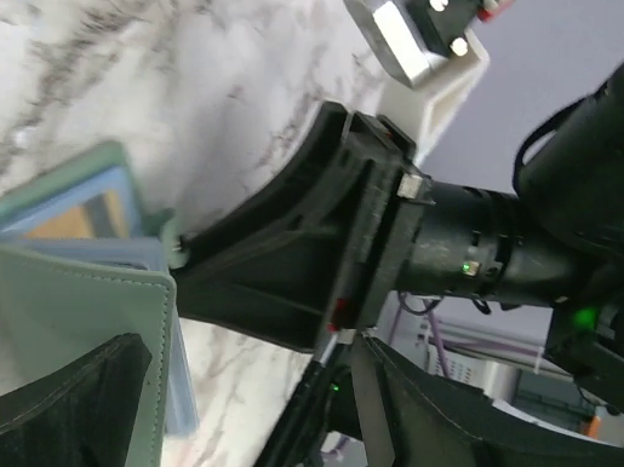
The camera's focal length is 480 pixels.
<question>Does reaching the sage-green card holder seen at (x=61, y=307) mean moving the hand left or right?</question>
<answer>Left.</answer>
